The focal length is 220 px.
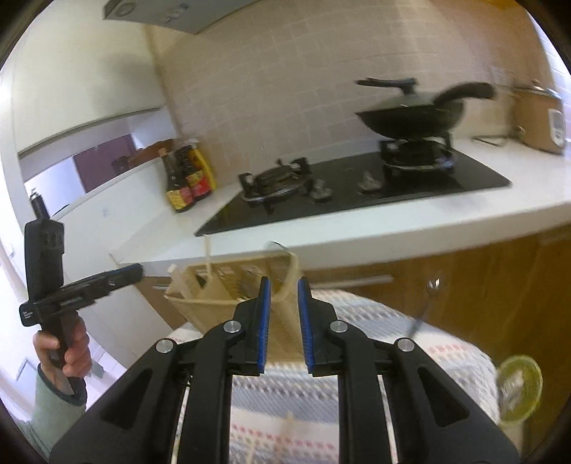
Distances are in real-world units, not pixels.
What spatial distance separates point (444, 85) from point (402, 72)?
0.591 feet

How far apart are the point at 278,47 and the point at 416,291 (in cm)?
90.5

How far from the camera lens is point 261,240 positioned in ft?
1.26

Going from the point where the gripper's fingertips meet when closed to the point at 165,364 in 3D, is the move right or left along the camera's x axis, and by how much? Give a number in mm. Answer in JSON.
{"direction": "left", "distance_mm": 42}

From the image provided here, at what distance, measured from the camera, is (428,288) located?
338 millimetres

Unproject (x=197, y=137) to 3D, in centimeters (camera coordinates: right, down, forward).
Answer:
(-40.7, -44.4, 90.4)

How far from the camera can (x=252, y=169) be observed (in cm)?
93.1

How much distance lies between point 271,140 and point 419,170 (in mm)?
605

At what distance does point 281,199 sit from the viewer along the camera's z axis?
52.6 centimetres

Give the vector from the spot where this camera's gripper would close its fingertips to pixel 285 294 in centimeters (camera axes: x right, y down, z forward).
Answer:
(-0.1, 2.2, 7.3)

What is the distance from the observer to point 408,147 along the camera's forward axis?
0.47 meters

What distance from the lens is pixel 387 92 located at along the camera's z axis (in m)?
0.62

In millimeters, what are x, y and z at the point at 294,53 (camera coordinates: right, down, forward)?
(38, -675, 624)

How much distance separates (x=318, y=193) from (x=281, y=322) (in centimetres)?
28.2

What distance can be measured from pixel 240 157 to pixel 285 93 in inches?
13.44

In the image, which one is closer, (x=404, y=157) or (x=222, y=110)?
(x=404, y=157)

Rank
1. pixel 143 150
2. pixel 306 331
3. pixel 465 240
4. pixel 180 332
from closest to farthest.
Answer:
pixel 306 331, pixel 465 240, pixel 180 332, pixel 143 150

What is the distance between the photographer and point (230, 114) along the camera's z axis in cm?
81.8

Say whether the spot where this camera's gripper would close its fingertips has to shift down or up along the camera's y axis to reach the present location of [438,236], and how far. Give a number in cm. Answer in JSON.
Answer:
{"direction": "up", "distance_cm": 3.0}

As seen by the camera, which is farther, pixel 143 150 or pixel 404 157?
pixel 143 150

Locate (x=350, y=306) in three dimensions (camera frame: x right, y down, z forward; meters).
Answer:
(0.104, 0.118, 0.323)

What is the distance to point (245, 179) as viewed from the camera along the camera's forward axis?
669 millimetres

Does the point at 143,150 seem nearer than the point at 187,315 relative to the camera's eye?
No

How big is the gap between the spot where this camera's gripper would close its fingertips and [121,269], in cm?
18.9

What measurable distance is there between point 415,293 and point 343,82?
73.1 centimetres

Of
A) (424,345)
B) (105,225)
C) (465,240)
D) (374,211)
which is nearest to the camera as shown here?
(424,345)

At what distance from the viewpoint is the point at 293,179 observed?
593mm
